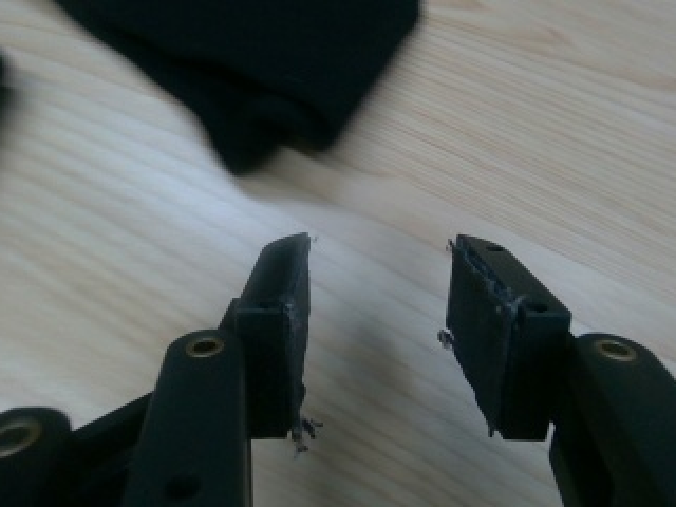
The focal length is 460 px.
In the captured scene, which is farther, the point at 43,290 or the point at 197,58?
the point at 197,58

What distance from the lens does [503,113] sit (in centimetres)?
16.6

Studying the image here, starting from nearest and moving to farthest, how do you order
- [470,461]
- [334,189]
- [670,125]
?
[470,461] → [334,189] → [670,125]

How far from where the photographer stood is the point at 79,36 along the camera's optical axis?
0.163 meters

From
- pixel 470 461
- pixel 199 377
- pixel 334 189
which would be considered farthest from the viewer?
pixel 334 189

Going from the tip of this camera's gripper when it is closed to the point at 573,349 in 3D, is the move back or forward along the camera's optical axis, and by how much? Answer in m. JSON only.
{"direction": "back", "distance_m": 0.042}

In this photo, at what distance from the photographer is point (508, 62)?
0.177m

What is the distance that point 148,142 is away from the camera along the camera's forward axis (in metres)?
0.148

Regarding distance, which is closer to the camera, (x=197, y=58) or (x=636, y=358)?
(x=636, y=358)

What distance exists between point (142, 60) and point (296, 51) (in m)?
0.054

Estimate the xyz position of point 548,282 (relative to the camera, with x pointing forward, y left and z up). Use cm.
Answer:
(14.1, -6.4, -0.9)

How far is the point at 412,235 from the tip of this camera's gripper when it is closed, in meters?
0.036

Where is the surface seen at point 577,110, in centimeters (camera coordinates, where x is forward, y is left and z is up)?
(17.0, -8.9, 5.3)

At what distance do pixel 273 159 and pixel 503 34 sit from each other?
10.9 cm

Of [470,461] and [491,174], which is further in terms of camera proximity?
[491,174]

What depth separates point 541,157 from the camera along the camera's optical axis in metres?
0.159

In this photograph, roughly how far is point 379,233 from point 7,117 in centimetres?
12.6

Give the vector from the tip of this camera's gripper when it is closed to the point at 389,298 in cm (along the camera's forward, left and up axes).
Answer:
(2.2, -0.7, -0.7)

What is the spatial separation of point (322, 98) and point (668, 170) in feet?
0.412

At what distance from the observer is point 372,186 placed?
0.149m

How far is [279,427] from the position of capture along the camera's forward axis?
77 mm

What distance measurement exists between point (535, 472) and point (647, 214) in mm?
95

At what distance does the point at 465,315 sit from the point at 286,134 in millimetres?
89

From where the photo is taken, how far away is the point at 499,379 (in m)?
0.076

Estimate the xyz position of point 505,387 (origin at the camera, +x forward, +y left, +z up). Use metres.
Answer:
(0.075, -0.028, -0.022)

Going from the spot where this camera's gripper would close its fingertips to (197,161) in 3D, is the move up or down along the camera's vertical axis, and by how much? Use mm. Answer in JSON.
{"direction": "up", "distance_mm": 36}

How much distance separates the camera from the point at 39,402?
114 millimetres
